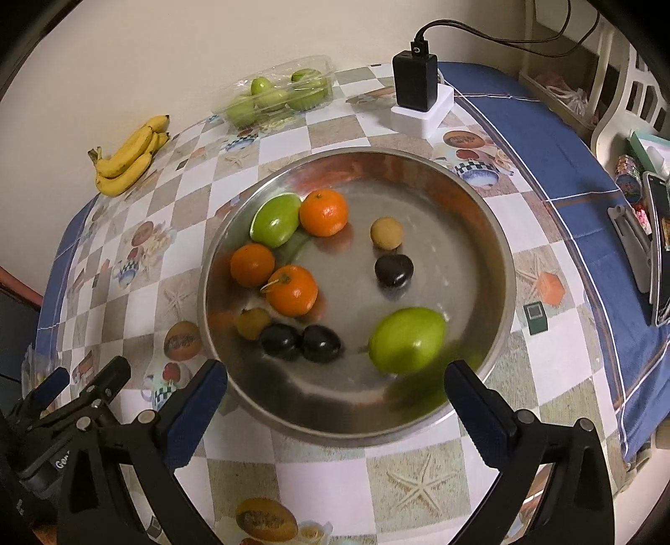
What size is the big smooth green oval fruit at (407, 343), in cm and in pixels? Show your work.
Physical size ≈ 3.8 cm
Endpoints: (407, 308), (407, 373)
Size in pixels = 373 − 308 = 65 px
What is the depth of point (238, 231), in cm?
21.0
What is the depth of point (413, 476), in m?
0.131
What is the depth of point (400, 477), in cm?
13.2
